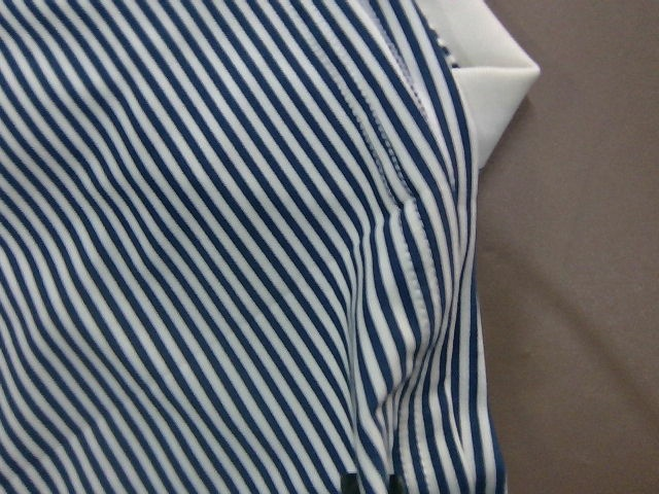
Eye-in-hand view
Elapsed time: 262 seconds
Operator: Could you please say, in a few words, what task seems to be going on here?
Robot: Handling or folding fabric
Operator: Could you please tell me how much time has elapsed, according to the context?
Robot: 262 seconds
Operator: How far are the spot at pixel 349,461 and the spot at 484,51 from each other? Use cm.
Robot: Around 14.0 cm.
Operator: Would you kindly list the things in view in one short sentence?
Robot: There is a blue and white striped garment with a plain white piece of fabric at its edge, on a brownish-grey surface.
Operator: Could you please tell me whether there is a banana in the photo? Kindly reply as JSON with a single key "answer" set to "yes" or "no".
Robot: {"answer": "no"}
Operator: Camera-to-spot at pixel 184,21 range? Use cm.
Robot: Around 16.4 cm.
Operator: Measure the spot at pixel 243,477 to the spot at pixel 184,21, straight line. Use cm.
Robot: Around 15.6 cm.
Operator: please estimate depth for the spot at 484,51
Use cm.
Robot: Around 15.5 cm.
